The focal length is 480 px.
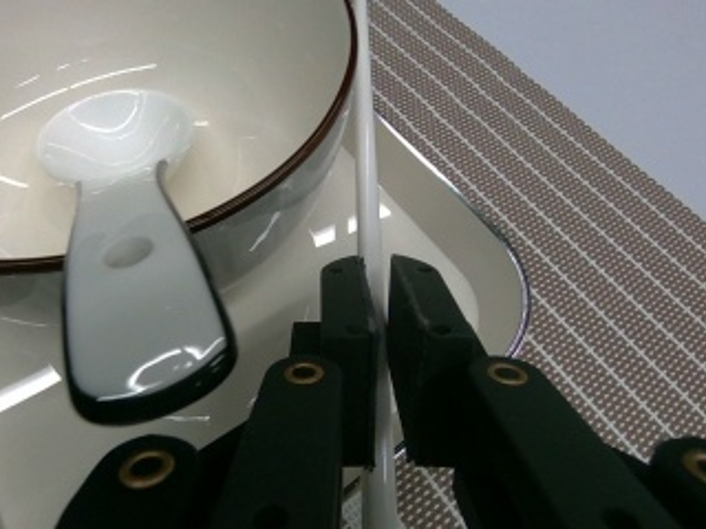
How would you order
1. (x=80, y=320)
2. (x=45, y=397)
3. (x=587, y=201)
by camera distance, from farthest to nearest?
(x=587, y=201)
(x=45, y=397)
(x=80, y=320)

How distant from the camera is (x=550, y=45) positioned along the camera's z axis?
0.725 ft

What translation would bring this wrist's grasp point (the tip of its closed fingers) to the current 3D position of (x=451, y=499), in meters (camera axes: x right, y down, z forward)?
(0.019, 0.051, 0.006)

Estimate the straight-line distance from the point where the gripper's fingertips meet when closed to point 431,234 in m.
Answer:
0.05

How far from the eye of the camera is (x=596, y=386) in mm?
142

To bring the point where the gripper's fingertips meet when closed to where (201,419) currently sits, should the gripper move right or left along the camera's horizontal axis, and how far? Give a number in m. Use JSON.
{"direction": "left", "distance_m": 0.044}

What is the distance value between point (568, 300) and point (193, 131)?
129mm

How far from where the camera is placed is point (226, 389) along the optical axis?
126 millimetres

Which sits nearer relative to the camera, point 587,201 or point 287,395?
point 287,395

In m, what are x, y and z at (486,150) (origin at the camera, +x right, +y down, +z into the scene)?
(0.050, -0.043, 0.183)

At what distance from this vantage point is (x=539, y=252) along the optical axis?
0.534 ft

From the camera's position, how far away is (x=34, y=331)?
0.416 feet

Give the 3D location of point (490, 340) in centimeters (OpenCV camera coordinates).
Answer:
(3.8, 2.1, 13.5)

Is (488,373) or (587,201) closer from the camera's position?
(488,373)

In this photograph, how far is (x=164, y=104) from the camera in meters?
0.14

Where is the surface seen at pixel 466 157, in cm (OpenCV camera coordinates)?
(4.2, -4.0, 18.0)

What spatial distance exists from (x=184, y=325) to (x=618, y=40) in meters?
0.25

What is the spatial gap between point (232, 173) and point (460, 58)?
12.0cm

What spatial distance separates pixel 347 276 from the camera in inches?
3.75

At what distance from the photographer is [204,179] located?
14.7 cm

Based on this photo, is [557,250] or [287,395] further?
[557,250]

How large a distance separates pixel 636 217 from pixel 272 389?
6.28 inches

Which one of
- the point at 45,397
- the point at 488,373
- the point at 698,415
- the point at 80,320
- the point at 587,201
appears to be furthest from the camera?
the point at 587,201

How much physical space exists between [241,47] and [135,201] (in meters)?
0.08

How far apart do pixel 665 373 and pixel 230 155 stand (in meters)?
0.15

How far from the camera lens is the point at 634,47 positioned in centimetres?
22.7

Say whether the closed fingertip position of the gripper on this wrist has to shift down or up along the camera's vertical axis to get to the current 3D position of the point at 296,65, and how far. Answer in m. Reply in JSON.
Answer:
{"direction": "up", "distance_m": 0.060}
